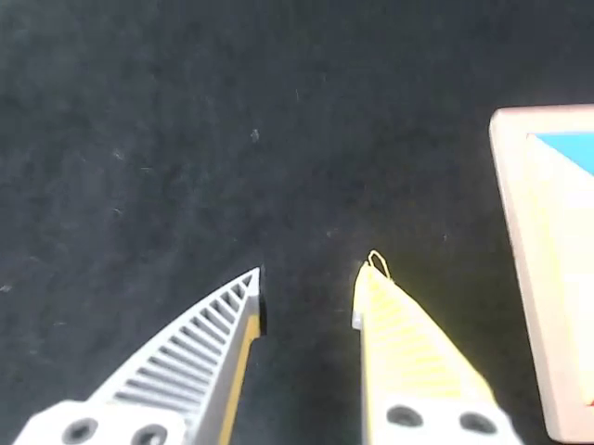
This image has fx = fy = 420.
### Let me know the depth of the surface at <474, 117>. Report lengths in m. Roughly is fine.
0.18 m

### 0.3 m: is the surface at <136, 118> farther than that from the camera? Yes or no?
no

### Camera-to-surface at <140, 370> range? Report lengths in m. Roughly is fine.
0.09 m

